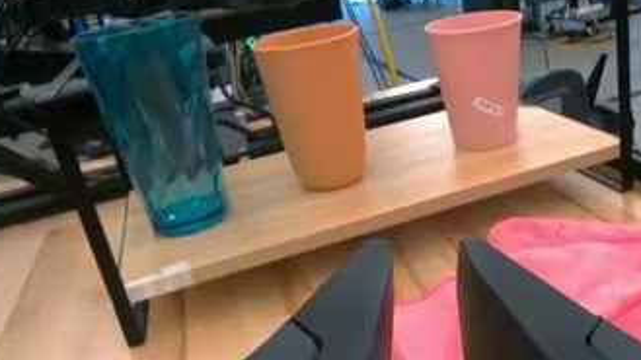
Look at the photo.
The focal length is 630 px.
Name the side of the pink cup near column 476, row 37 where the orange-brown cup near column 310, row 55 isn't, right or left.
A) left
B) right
B
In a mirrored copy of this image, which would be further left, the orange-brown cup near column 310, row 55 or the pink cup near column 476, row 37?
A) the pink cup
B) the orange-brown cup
A
